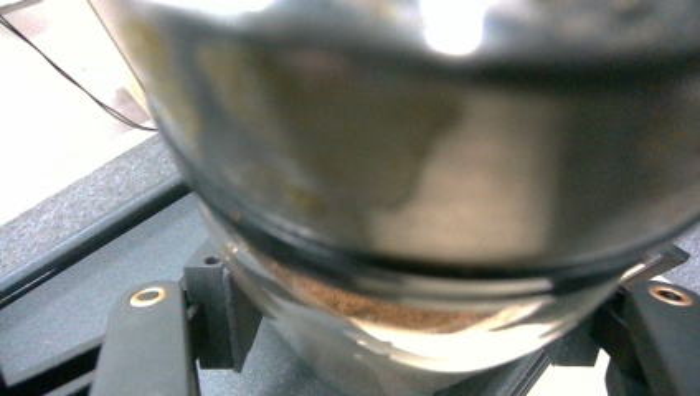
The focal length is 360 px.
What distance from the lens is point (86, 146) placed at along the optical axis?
4.622 feet

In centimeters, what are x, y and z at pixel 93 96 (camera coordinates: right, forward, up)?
(-113.1, 156.3, 44.8)

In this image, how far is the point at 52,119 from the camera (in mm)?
1491

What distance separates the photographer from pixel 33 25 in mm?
1478

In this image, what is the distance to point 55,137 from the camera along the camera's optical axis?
1434 mm

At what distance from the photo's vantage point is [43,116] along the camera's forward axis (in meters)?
1.495

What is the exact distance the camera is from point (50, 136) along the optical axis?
143.9 centimetres

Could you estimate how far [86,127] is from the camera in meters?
1.466

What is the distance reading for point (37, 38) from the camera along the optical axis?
150.3cm

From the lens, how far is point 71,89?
1591mm

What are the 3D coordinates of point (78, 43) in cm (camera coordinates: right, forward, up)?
(-123.5, 161.4, 70.3)

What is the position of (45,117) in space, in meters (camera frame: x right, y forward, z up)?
(-1.280, 1.492, 0.338)
